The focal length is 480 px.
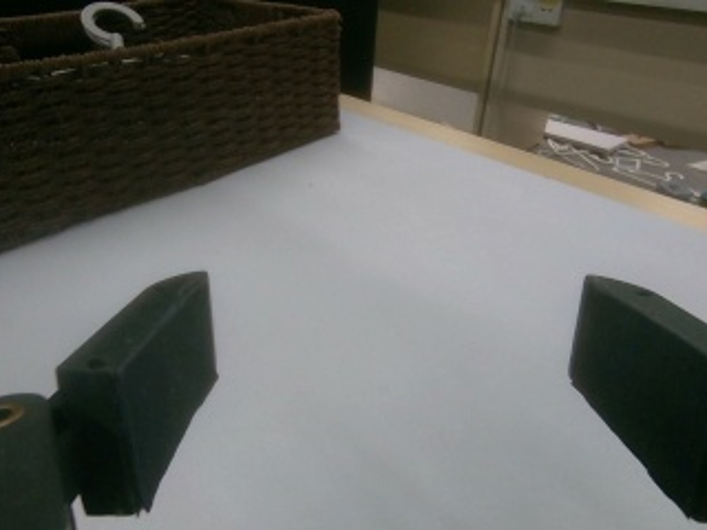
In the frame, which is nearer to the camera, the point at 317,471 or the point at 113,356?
the point at 113,356

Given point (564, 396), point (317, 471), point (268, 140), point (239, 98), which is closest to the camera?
point (317, 471)

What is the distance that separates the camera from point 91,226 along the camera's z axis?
37.2 centimetres

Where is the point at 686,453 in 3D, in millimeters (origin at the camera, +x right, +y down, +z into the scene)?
(50, 28, 72)

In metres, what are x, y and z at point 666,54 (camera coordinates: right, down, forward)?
(0.918, -0.621, 1.410)

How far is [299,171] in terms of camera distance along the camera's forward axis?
46.4 cm

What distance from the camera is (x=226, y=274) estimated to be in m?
0.330

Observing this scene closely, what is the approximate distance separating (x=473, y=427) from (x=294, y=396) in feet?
0.300

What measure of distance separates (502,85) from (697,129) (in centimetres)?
65.8

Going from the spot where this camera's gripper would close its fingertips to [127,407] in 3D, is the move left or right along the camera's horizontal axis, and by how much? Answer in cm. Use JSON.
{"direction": "left", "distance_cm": 3.9}

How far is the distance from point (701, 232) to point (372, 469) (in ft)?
1.126

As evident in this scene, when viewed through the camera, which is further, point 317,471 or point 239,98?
point 239,98

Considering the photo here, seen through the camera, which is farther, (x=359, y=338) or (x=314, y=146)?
(x=314, y=146)

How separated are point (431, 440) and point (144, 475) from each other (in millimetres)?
182

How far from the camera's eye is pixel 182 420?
0.084 m

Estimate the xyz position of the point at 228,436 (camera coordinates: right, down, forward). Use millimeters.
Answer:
(-60, 82, 230)

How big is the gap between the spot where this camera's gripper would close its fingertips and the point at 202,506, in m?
0.150

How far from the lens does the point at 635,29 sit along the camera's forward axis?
4.721ft

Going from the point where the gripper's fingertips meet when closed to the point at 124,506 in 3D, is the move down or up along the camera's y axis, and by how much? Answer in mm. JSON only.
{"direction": "down", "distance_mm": 29}

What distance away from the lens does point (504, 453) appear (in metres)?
0.226

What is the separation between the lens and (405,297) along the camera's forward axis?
0.316m

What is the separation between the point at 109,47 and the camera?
52.4cm

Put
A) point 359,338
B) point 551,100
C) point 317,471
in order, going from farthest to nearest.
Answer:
point 551,100
point 359,338
point 317,471

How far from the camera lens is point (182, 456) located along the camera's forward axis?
220 mm

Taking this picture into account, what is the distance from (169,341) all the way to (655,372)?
0.080 m

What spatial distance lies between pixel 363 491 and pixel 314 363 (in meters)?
0.078

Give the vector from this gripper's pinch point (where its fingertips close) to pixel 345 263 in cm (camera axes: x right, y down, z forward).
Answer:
(-1.3, -0.7, 23.2)
